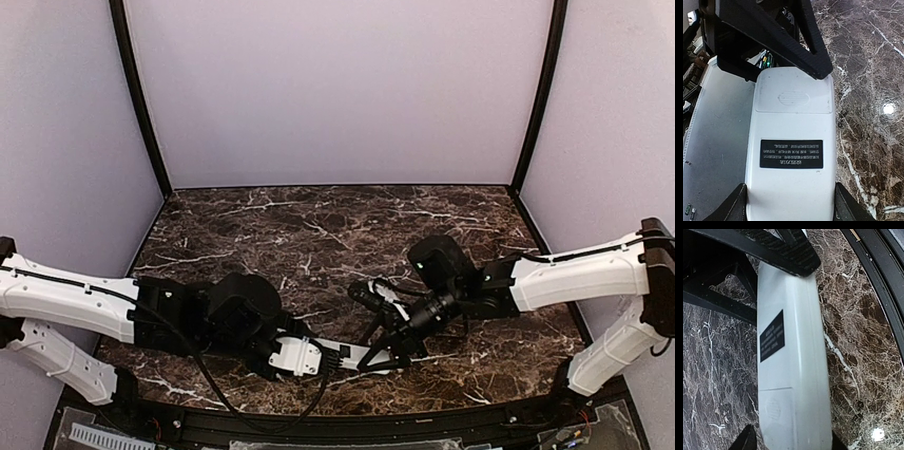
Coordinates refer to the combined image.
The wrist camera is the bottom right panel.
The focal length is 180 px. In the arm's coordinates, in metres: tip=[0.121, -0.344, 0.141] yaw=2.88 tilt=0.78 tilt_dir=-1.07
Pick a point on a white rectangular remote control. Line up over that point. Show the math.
White rectangular remote control: pixel (792, 368)
Where the gripper would land: (787, 431)
Gap right in the image: about 0.020 m
Gap up in the image: about 0.040 m
Image right, in the arm's axes = (cos(yaw), sin(yaw)) = (cos(2.88), sin(2.88)) = (-0.966, 0.259)
Image up, in the arm's axes = (-sin(yaw), cos(yaw)) = (-0.259, -0.966)
Move = gap right * image right + gap up * image up = 0.020 * (-0.966, 0.259) + 0.040 * (-0.259, -0.966) = (-0.030, -0.033) m
Target = tip + move = (0.121, -0.344) + (-0.030, -0.033) = (0.091, -0.377) m
Length of the move = sqrt((-0.030)^2 + (-0.033)^2) = 0.045 m
Lined up to begin with (within 0.02 m)? 0.045 >= 0.02, so no
